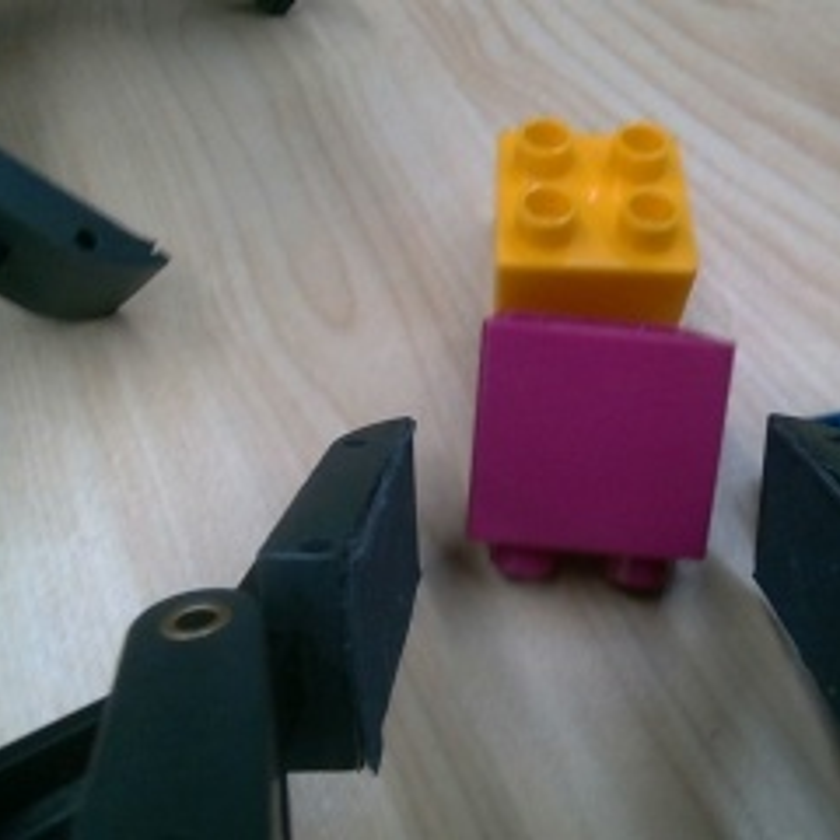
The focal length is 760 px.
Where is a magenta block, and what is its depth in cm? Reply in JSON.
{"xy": [603, 393], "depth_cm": 9.9}
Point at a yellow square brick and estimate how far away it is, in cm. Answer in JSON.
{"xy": [596, 253], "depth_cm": 11.8}
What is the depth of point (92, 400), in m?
0.12
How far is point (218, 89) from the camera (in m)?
0.16
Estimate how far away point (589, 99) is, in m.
0.17
